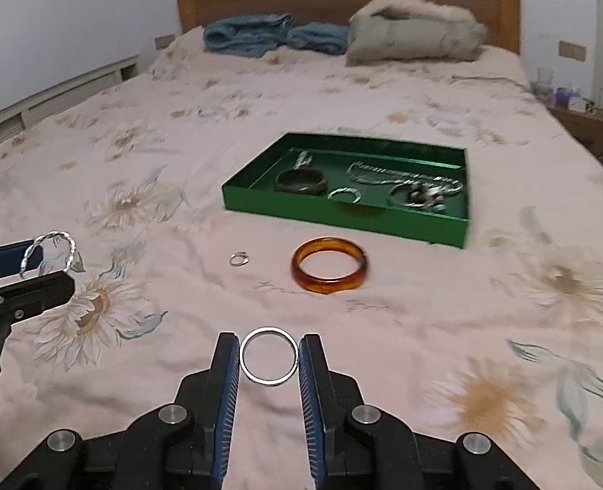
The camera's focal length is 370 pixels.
- Estimate the distance from the camera to pixel (x=227, y=20). In mm, please.
- 1493 mm
- Find which of pixel (x=356, y=59) and pixel (x=259, y=467) lies farther from the camera.
- Pixel (x=356, y=59)
- Less than 600 mm from the camera: is that where pixel (x=224, y=282) is? (Y/N)
- Y
- I'm wondering how far pixel (x=356, y=59) is from pixel (x=224, y=282). In mm, please.
- 1227 mm
- In this picture, how far from the camera is pixel (x=34, y=14)? In mm, please.
- 1287 mm
- At what distance from the camera does pixel (x=147, y=443) appear? In mm, please.
- 62 mm
